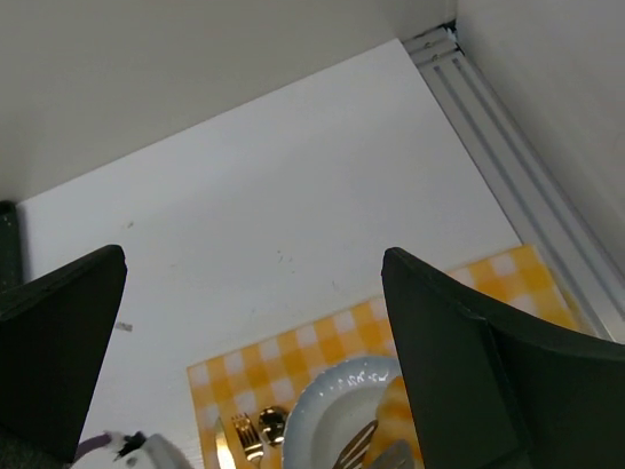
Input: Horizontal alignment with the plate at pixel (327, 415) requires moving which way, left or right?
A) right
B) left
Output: A)
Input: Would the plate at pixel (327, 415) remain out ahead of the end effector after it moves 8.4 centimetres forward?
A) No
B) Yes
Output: A)
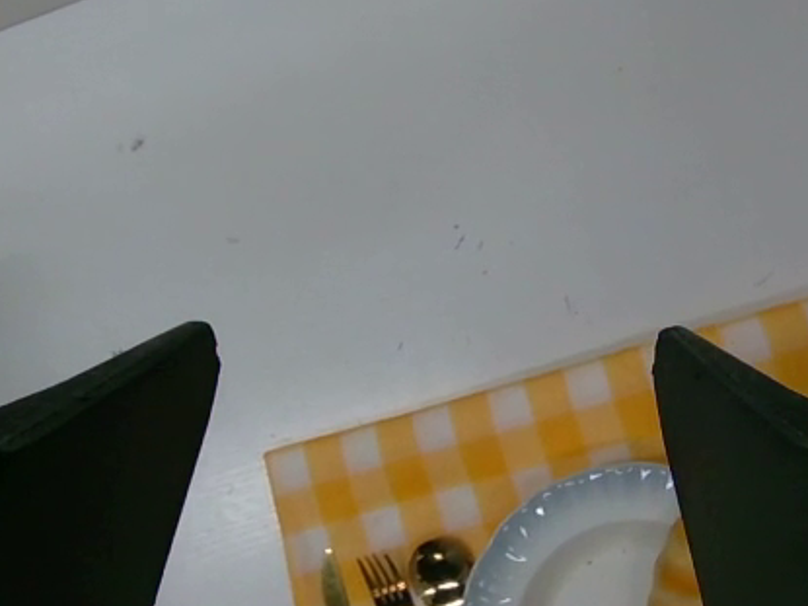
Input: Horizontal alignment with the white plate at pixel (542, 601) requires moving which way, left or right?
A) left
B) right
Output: B)
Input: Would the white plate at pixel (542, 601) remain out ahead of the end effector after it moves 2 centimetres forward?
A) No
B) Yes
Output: B)
